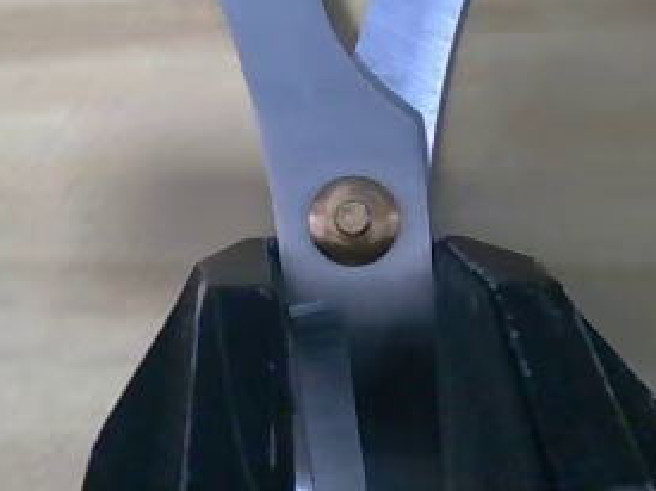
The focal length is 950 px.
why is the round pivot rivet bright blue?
It's copper-coloured, not blue.

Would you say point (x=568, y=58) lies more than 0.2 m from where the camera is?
No

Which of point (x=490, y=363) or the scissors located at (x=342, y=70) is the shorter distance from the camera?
point (x=490, y=363)

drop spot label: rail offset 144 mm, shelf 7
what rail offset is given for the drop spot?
The rail offset is 144 mm.

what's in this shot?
A black gripper is holding a metal scissors-like tool with a round copper-coloured pivot, over a blurry light tan surface.

